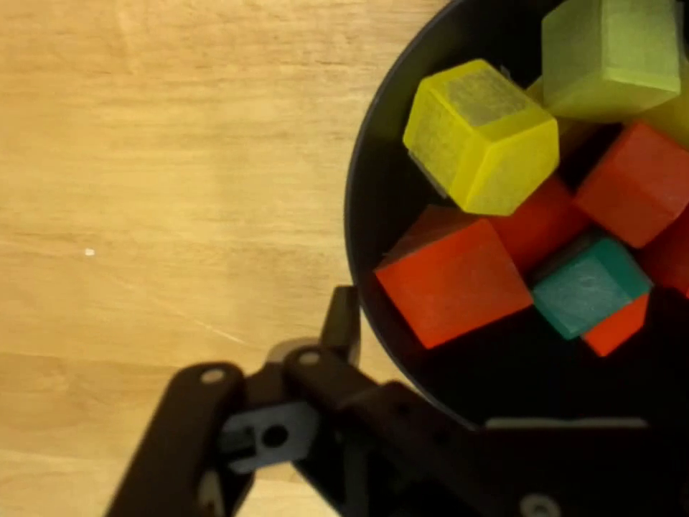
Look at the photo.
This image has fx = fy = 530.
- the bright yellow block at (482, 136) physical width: 5.2 cm
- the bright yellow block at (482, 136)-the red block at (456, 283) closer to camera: the bright yellow block
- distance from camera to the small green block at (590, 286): 18.7 cm
